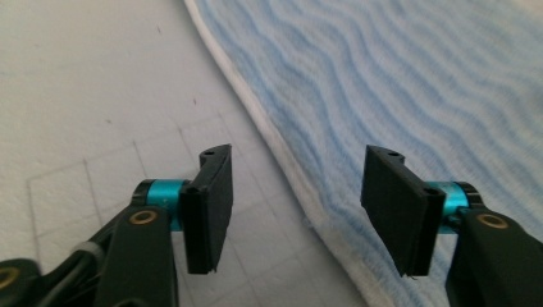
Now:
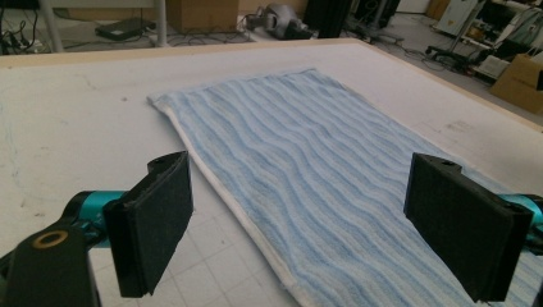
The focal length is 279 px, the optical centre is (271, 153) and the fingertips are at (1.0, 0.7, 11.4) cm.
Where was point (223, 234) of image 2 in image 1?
[230, 139]
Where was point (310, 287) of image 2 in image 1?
[349, 228]
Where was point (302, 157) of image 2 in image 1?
[359, 40]
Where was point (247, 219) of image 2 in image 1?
[267, 121]
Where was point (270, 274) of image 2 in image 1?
[292, 202]
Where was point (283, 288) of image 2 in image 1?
[308, 225]
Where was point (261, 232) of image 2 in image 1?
[285, 141]
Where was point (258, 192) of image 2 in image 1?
[286, 83]
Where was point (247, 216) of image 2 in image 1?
[267, 117]
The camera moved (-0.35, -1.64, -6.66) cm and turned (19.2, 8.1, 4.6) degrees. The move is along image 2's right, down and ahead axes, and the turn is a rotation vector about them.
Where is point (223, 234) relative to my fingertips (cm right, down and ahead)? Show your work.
Same point in image 1: (230, 139)
Lens distortion: small
With the camera's turn undone = (230, 139) rotated by (-19.2, -8.1, -4.6) degrees = (188, 241)
Parallax in x = 188 − 223 = -35 px
Pixels from centre = 188 − 271 = -83 px
Depth = (focal length × move right − pixels from centre × move ahead) / parallax = (279 × (-0.35) − (-83) × (-6.66)) / (-35) = (-97.65 − 552.78) / (-35) = -650.43 / (-35) = 18.6 cm
Right of the camera = (x − centre x) × depth / focal length = (223 − 271) × 18.6 / 279 = -3.2 cm
Down from the camera = (y − centre y) × depth / focal length = (234 − 153) × 18.6 / 279 = 5.4 cm
From the fingertips = (right, down, depth) − fingertips = (-3.2, 5.4, 18.6) − (1.0, 0.7, 11.4) = (-4.2, 4.7, 7.2) cm
Between the fingers? no
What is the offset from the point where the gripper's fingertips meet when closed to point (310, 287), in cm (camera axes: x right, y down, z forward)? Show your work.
Same point in image 1: (349, 228)
Lens distortion: small
With the camera's turn undone = (349, 228) rotated by (-19.2, -8.1, -4.6) degrees = (327, 332)
Parallax in y = 332 − 287 = 45 px
Pixels from centre = 332 − 153 = 179 px
Depth = (focal length × move down − pixels from centre × move ahead) / parallax = (279 × (-1.64) − 179 × (-6.66)) / 45 = (-457.56 − (-1192.14)) / 45 = 734.58 / 45 = 16.3 cm
Right of the camera = (x − centre x) × depth / focal length = (310 − 271) × 16.3 / 279 = 2.3 cm
Down from the camera = (y − centre y) × depth / focal length = (287 − 153) × 16.3 / 279 = 7.8 cm
From the fingertips = (right, down, depth) − fingertips = (2.3, 7.8, 16.3) − (1.0, 0.7, 11.4) = (1.3, 7.1, 4.9) cm
Between the fingers? no
